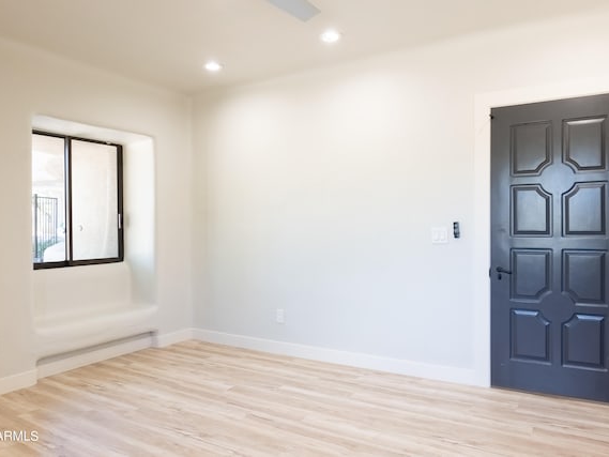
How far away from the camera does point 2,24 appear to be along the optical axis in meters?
3.14

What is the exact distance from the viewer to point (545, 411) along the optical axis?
2951 millimetres

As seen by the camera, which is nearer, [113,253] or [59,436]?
[59,436]

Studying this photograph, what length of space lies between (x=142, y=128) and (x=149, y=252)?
1287 millimetres

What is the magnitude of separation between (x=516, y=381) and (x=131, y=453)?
8.83 ft

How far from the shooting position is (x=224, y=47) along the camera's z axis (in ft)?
11.9

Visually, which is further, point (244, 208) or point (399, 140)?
point (244, 208)

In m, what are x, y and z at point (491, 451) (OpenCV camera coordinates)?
(1.04, 1.24, 2.44)

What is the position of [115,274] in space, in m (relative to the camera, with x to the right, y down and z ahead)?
(-2.05, 0.50, 4.76)

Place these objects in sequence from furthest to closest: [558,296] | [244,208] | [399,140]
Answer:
[244,208] > [399,140] > [558,296]

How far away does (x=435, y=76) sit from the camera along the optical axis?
11.7ft

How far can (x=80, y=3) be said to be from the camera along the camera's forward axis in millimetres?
2865

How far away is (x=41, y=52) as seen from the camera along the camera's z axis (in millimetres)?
3655

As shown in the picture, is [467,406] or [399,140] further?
[399,140]

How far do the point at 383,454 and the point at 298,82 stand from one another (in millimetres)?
3261

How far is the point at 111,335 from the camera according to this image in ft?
13.8

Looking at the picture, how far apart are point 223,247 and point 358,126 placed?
1951mm

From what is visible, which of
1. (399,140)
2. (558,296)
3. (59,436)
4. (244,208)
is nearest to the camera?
(59,436)

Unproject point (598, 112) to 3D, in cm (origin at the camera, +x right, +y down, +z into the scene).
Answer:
(202, -79, 301)

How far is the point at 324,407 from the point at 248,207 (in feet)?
7.31

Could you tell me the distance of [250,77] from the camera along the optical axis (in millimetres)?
4378

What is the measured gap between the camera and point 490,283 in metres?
3.38

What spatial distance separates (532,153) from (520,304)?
3.67 ft
